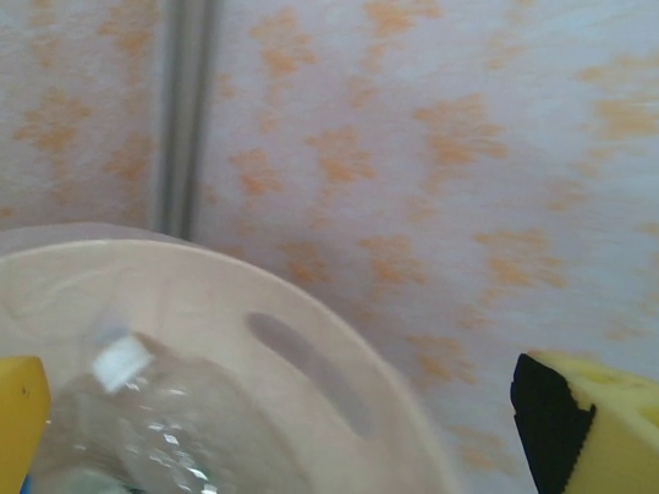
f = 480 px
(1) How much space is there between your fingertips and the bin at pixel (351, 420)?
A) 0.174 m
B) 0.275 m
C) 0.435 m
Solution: A
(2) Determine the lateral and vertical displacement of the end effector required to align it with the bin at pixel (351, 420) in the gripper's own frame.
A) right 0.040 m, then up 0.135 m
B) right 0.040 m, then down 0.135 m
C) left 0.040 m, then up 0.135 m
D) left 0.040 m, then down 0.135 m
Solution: B
